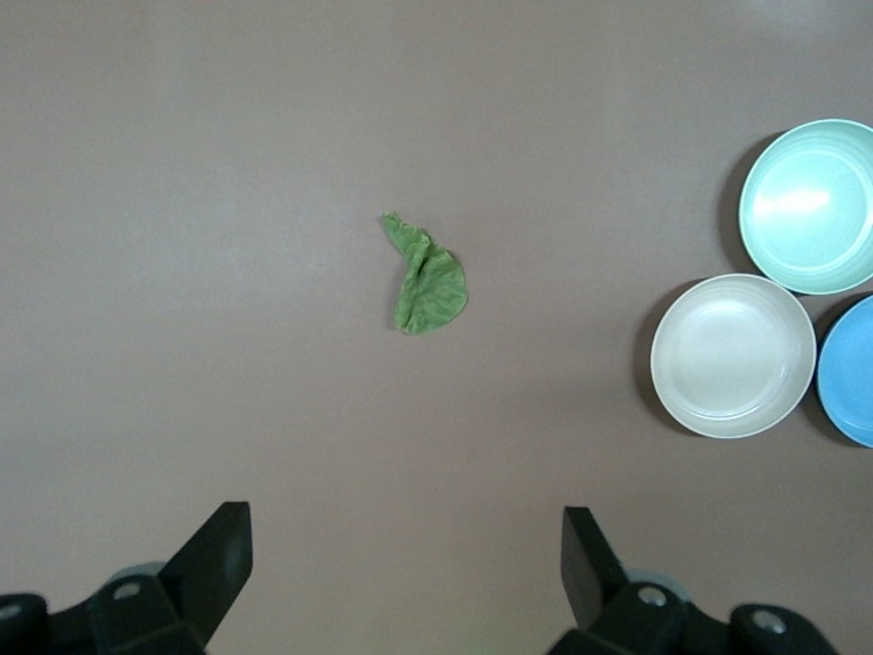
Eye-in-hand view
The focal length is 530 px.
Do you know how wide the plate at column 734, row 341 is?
Roughly 19.7 centimeters

